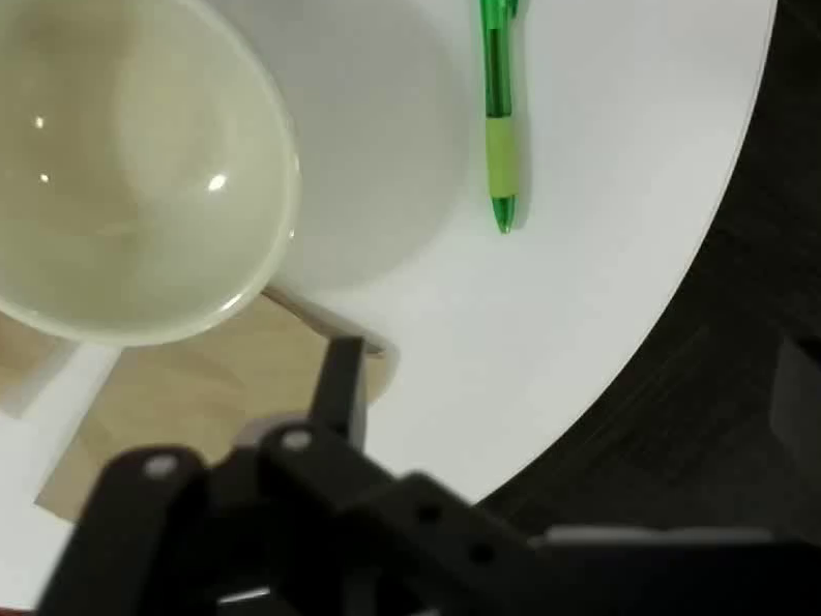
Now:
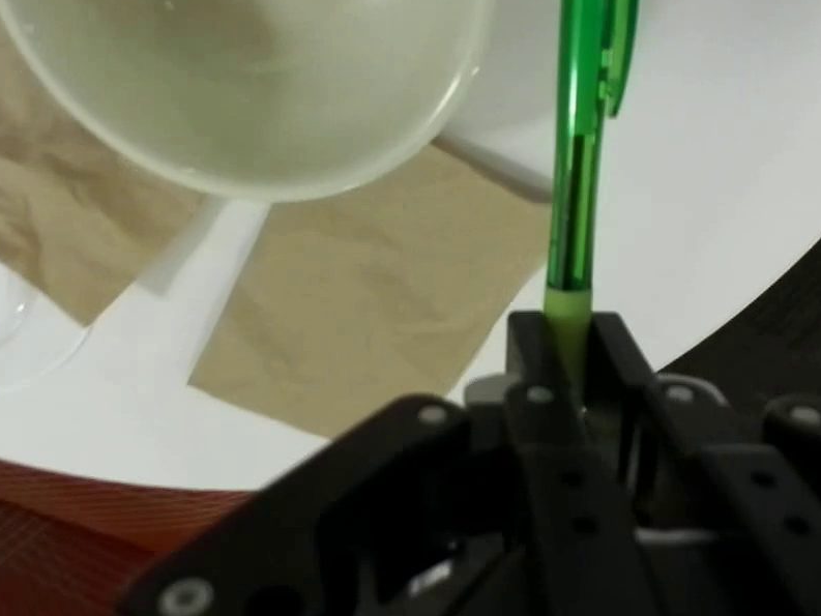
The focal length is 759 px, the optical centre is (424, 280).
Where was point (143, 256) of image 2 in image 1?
[1, 381]
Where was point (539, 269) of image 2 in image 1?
[363, 412]
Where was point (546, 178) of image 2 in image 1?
[367, 331]
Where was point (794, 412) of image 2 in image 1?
on the gripper
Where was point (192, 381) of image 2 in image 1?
[38, 500]
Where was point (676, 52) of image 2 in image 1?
[469, 242]
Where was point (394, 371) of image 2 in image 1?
hidden
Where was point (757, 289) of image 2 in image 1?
[549, 438]
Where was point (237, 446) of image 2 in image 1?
hidden
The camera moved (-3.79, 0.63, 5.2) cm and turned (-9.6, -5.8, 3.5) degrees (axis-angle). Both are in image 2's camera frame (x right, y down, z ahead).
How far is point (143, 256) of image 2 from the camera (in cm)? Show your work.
In image 1: (1, 381)
Lens distortion: small
With the camera's turn undone = (1, 381) rotated by (9.6, 5.8, -3.5) degrees = (103, 273)
Disparity in x = 103 − 143 = -40 px
Pixels from centre = 103 − 424 = -321 px
Depth = (focal length × move right − pixels from centre × move ahead) / disparity = (759 × (-3.79) − (-321) × 5.2) / (-40) = (-2876.61 − (-1669.2)) / (-40) = -1207.41 / (-40) = 30.2 cm
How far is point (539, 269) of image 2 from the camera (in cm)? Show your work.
In image 1: (363, 412)
Lens distortion: small
With the camera's turn undone = (363, 412) rotated by (9.6, 5.8, -3.5) degrees = (445, 284)
Disparity in x = 445 − 539 = -94 px
Pixels from centre = 445 − 424 = 21 px
Depth = (focal length × move right − pixels from centre × move ahead) / disparity = (759 × (-3.79) − 21 × 5.2) / (-94) = (-2876.61 − 109.2) / (-94) = -2985.81 / (-94) = 31.8 cm
